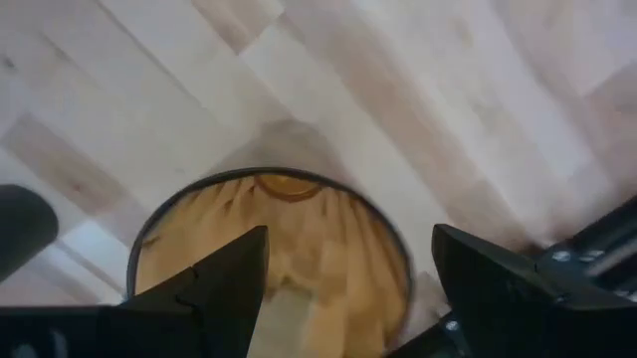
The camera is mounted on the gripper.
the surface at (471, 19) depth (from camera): 0.216m
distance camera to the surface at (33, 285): 0.275m
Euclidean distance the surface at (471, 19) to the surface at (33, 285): 0.407m
